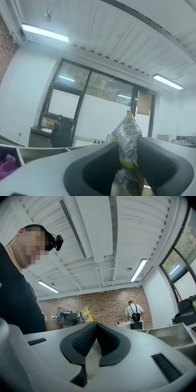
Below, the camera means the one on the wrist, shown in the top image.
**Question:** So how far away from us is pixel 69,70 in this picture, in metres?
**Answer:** 2.75 m

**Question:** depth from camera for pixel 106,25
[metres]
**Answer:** 1.53 m

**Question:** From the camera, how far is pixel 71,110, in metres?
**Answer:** 2.62 m

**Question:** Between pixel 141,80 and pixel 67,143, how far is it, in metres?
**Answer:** 2.72 m

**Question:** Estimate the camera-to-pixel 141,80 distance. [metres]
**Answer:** 2.84 m

